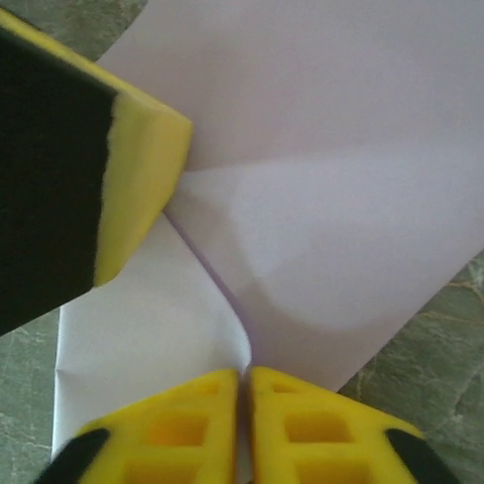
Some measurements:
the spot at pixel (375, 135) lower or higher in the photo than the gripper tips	higher
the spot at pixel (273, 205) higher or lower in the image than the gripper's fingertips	higher
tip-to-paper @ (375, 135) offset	1.1 inches to the right, then 2.1 inches up, then 0.9 inches forward
